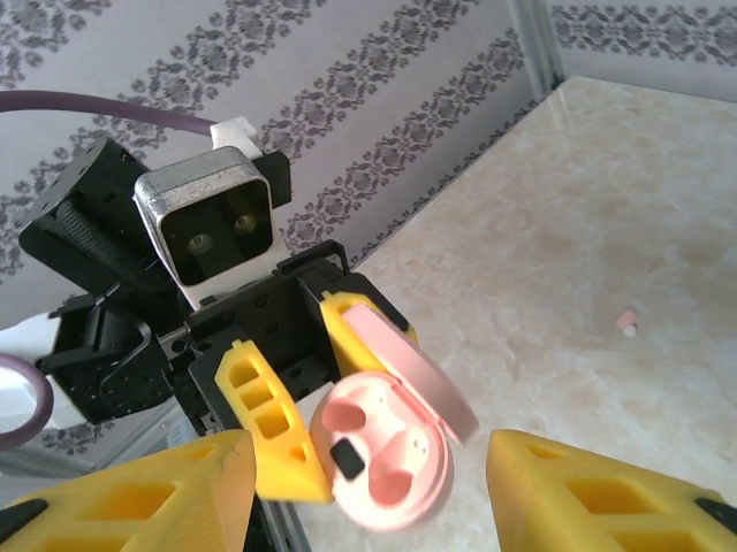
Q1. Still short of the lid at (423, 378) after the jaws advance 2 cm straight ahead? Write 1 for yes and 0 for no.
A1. 1

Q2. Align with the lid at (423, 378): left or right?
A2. Right.

